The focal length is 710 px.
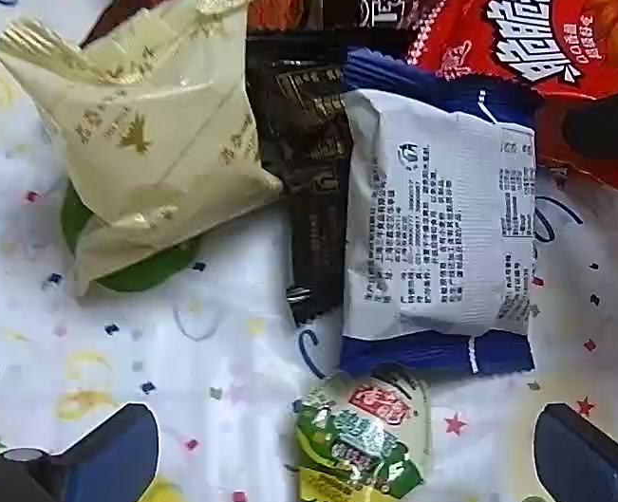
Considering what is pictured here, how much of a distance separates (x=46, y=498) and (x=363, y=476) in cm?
9.6

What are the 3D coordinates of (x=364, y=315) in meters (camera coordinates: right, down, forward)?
(0.013, 0.016, 0.171)

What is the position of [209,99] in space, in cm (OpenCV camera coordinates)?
(-2.3, -3.4, 15.8)

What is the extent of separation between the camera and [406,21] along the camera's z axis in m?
0.224

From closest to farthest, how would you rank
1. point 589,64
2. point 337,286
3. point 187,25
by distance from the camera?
point 187,25
point 337,286
point 589,64

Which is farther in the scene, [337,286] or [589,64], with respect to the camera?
[589,64]

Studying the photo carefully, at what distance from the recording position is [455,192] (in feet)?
0.586

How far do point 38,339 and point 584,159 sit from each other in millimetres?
166

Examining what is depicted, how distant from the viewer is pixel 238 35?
0.539 ft

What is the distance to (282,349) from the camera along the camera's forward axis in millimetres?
193

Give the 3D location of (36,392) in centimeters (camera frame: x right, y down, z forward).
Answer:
(-7.4, 3.8, 18.0)

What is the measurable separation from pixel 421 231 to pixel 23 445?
0.118m

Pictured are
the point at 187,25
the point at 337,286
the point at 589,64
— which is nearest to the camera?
the point at 187,25

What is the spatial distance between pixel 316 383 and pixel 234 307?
31 millimetres

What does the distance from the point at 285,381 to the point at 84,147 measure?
0.267 ft

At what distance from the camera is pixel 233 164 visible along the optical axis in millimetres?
167

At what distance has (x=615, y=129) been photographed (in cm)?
17.5

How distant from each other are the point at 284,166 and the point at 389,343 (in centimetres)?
5.6

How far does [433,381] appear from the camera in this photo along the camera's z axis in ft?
0.634

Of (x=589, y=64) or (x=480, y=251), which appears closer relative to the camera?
(x=480, y=251)

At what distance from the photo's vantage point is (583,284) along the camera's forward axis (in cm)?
21.2

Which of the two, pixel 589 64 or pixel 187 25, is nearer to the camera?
pixel 187 25

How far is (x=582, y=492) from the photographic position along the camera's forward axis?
111 millimetres
